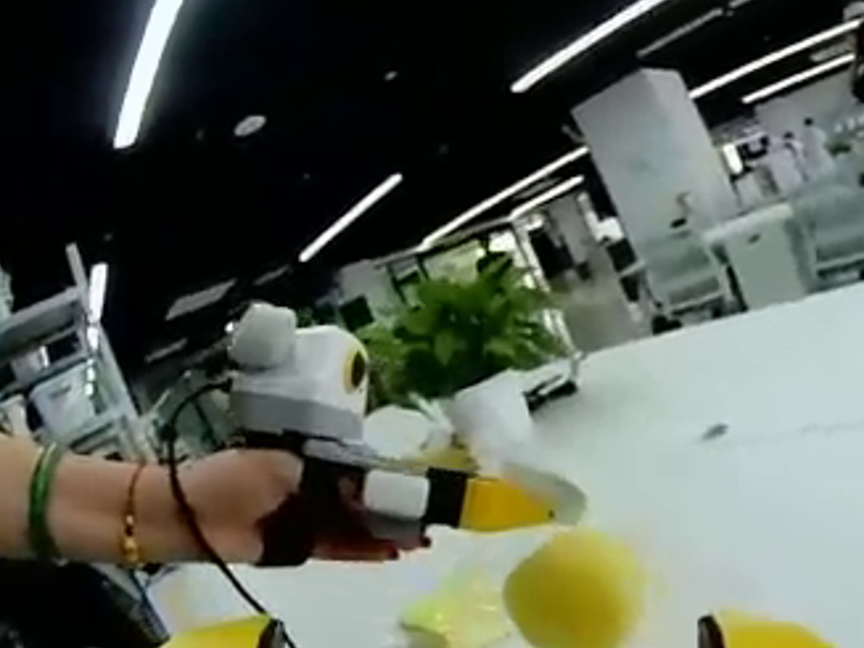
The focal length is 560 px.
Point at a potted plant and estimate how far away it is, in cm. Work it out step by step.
Location: (466, 334)
Endpoints: (437, 402), (530, 284)
Apparent size = √((530 - 437)² + (402 - 284)²) = 150 px
Real size ≈ 26.9 cm
Depth = focal length · real size / apparent size = 560 · 26.9 / 150 = 100.4 cm
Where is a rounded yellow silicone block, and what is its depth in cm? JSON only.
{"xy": [577, 593], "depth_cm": 27.0}
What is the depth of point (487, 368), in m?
0.968
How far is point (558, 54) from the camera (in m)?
3.856
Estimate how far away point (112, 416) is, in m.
1.994
